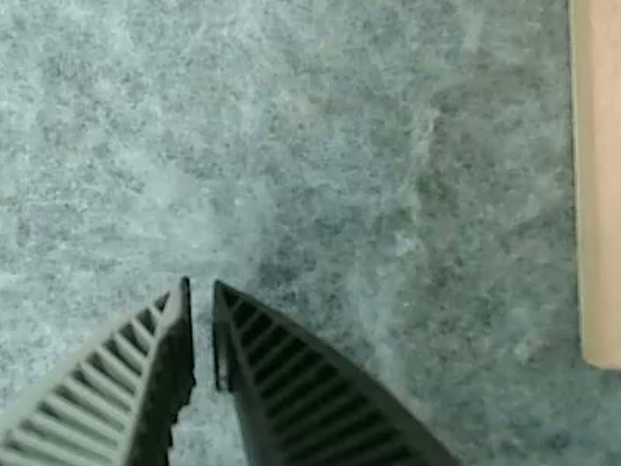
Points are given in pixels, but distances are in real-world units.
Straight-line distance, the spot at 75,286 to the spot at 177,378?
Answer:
4.2 centimeters
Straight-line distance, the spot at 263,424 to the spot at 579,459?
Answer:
8.0 centimeters
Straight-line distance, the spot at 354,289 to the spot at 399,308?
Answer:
1.0 centimeters
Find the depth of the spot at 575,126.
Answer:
14.4 centimeters
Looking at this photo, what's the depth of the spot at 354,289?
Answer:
14.5 centimeters
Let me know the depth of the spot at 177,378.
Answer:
11.6 centimeters
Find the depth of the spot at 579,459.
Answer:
14.5 centimeters
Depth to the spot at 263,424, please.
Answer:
9.6 centimeters
